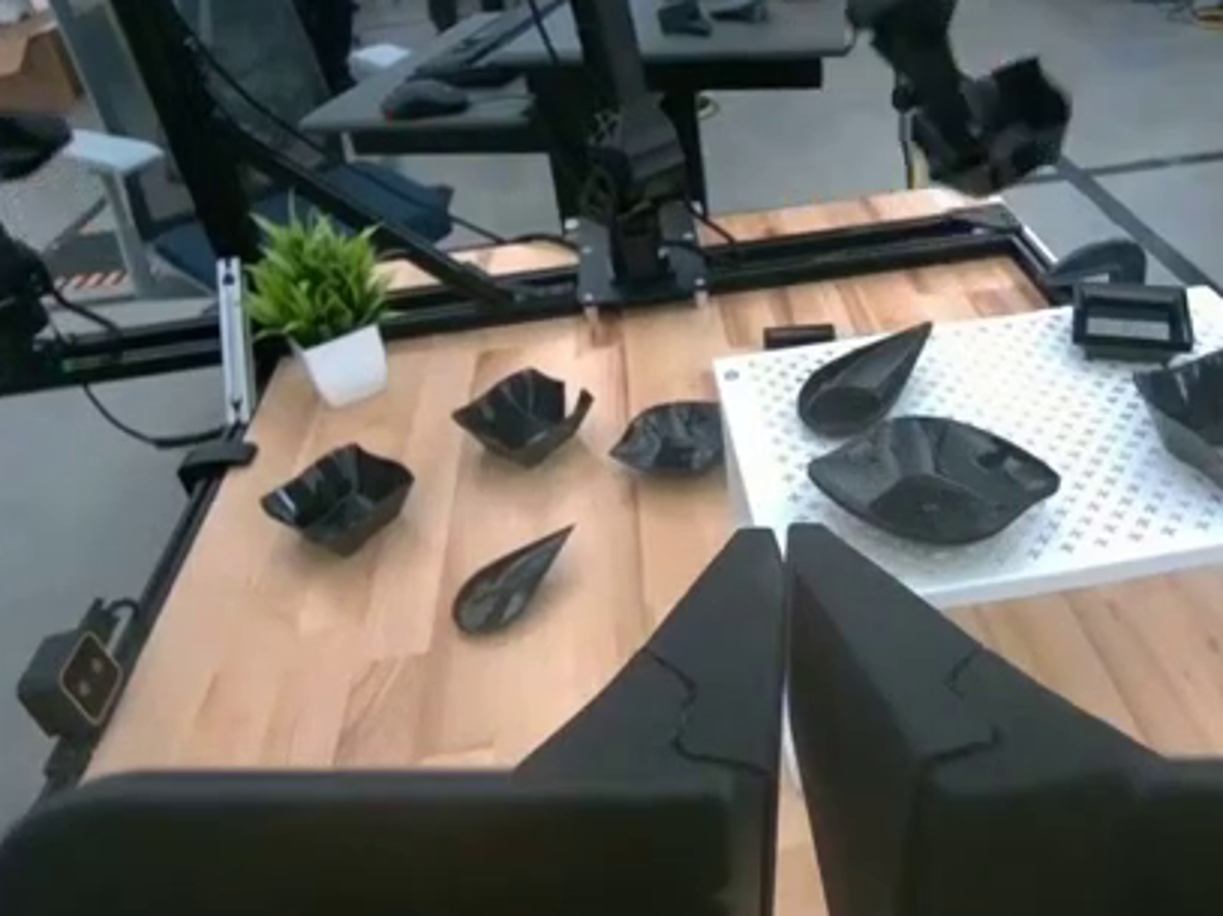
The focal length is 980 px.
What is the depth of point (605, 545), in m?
0.667
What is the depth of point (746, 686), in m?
0.068
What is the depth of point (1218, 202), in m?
2.816
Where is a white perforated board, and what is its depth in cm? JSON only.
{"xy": [1137, 518], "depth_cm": 45.0}
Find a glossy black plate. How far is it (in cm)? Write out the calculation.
Position in the image: (930, 479)
Opposite edges: (841, 449), (1023, 510)
Span in pixels = √((1023 − 841)² + (510 − 449)²) = 192 px
True span ≈ 8.7 cm
Distance from the camera = focal length × true span / span in pixels = 980 × 8.7 / 192 = 44.4 cm
